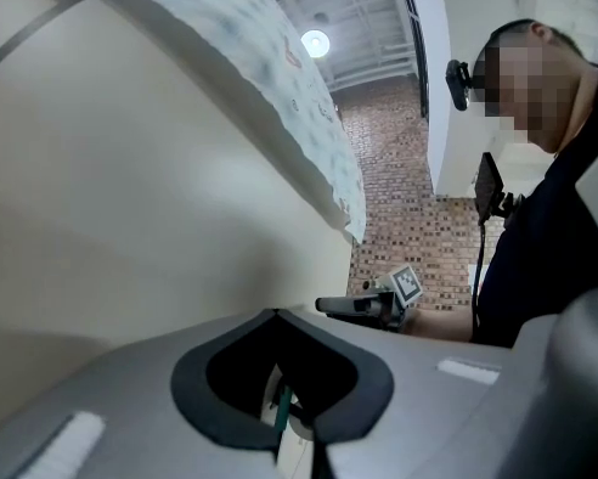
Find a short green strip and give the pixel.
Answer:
[283, 407]

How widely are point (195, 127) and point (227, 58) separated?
0.086m

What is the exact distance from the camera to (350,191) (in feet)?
1.409

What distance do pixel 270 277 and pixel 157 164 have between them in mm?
162

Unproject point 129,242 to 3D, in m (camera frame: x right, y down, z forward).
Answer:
(-0.105, 0.005, 0.087)

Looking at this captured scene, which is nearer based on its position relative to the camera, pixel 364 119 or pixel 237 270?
pixel 237 270

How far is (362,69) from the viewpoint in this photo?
122.63 inches

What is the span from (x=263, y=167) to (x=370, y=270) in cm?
252.0

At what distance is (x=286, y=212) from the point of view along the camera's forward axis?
237 millimetres

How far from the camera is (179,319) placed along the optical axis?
0.386 feet

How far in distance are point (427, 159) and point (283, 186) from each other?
10.610 ft

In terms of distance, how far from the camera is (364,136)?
3.011 metres

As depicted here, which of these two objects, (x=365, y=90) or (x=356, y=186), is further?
(x=365, y=90)

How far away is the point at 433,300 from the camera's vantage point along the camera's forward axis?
79.43 inches

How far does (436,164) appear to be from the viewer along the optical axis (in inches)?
75.54

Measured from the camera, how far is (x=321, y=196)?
0.339 m

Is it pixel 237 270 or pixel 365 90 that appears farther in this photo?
pixel 365 90

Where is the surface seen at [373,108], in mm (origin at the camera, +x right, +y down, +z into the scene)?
(1574, -2558, 3070)
